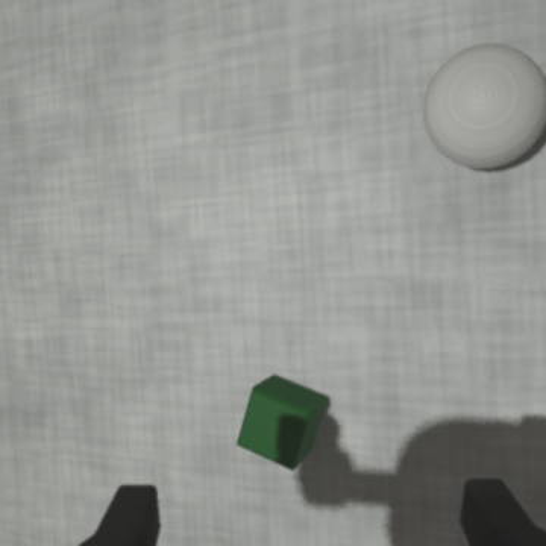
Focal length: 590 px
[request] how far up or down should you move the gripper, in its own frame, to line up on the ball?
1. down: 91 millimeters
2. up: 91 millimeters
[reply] 2
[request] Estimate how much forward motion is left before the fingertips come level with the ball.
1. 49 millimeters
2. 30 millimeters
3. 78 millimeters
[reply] 3
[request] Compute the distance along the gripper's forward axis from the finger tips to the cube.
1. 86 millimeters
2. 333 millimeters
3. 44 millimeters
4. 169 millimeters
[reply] 1
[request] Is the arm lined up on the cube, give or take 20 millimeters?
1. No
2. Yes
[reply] 1
